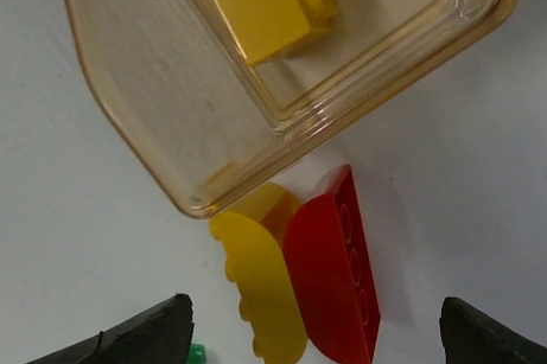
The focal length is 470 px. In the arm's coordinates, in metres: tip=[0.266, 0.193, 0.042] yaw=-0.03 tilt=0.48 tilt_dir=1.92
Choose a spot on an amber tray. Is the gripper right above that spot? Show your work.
Amber tray: pixel (157, 109)
Spot straight below the gripper: (315, 303)
Error right in the picture ≈ -0.032 m
Error up in the picture ≈ 0.063 m
Picture right, in the arm's axes = (cos(yaw), sin(yaw)) = (cos(-0.03), sin(-0.03)) = (1.000, -0.030)
Picture up, in the arm's axes = (-sin(yaw), cos(yaw)) = (0.030, 1.000)
Move = error right × picture right + error up × picture up = -0.032 × (1.000, -0.030) + 0.063 × (0.030, 1.000) = (-0.030, 0.064) m
Goal = tip + move = (0.266, 0.193) + (-0.030, 0.064) = (0.236, 0.257) m
Distance to move = √((-0.030)² + 0.064²) = 0.071 m
Lined up (within 0.02 m)? 0.071 ≥ 0.02, so no
